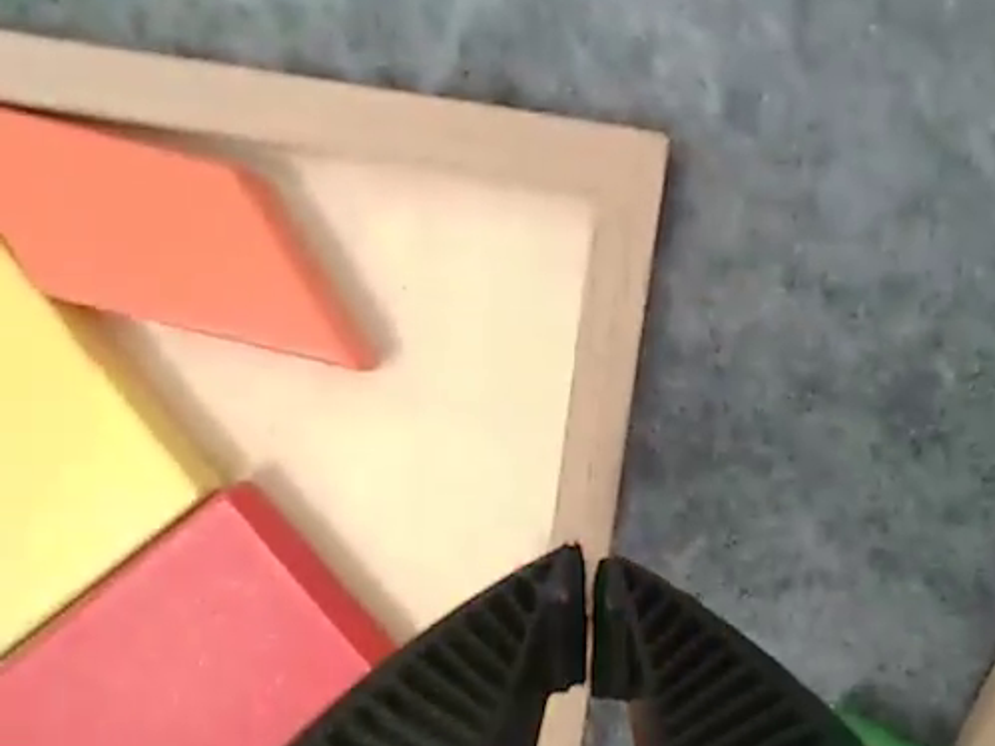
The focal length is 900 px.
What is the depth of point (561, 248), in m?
0.143
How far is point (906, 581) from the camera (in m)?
0.152
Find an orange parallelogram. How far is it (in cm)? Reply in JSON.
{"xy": [170, 234], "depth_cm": 13.5}
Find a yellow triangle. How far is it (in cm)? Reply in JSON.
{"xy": [70, 473], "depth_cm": 14.0}
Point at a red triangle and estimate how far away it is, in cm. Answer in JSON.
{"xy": [190, 661], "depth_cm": 14.4}
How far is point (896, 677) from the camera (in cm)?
15.4
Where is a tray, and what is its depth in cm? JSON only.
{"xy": [629, 314], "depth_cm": 13.8}
